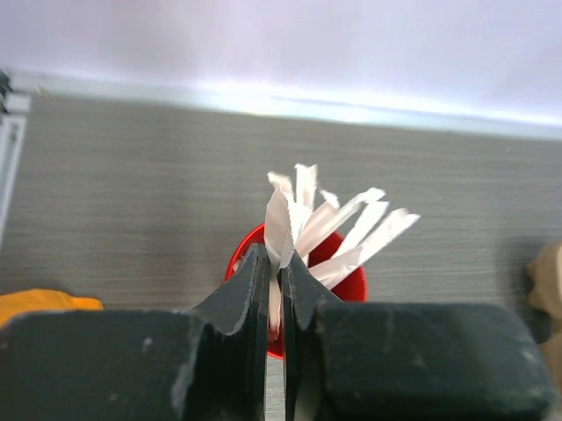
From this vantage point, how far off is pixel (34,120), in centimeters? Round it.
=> 40cm
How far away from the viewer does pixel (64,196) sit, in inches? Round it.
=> 15in
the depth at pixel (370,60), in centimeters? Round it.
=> 43cm
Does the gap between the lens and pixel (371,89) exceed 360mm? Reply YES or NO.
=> YES
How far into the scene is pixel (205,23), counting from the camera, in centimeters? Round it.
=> 37cm
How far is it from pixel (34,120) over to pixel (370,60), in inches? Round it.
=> 16in
